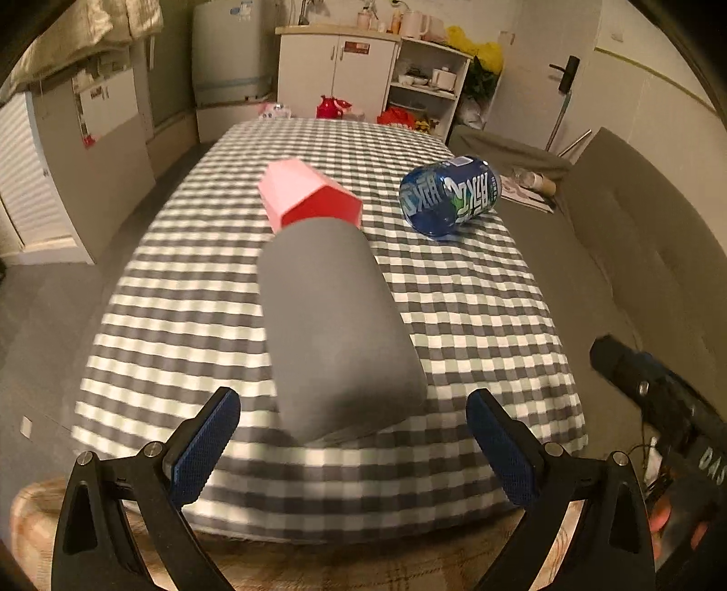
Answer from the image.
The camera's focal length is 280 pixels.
Q: Locate a checked tablecloth with one point.
A: (476, 318)
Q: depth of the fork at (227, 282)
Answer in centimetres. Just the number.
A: Not visible.
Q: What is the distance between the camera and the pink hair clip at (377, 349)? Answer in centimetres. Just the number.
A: Pink hair clip not visible.
